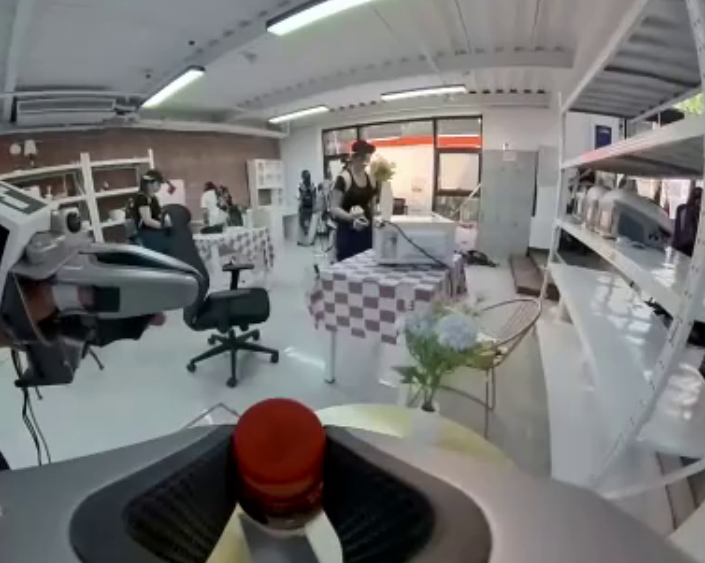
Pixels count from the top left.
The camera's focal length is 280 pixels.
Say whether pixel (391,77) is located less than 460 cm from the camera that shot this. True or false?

True.

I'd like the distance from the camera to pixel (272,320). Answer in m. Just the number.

2.573

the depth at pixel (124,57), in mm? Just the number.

1864

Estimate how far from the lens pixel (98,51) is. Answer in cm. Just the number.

158.0

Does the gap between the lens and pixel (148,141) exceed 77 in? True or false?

True.

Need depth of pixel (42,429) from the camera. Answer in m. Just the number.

0.943

